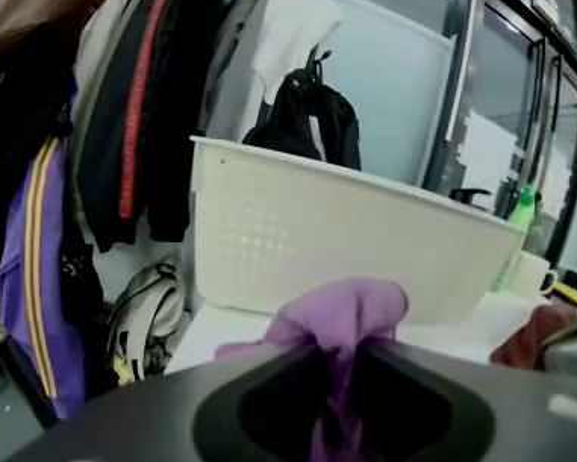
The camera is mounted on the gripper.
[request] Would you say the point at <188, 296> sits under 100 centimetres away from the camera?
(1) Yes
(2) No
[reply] 1
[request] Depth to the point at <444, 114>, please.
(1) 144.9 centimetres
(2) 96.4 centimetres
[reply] 2
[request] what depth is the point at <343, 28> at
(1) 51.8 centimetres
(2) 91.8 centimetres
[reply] 2
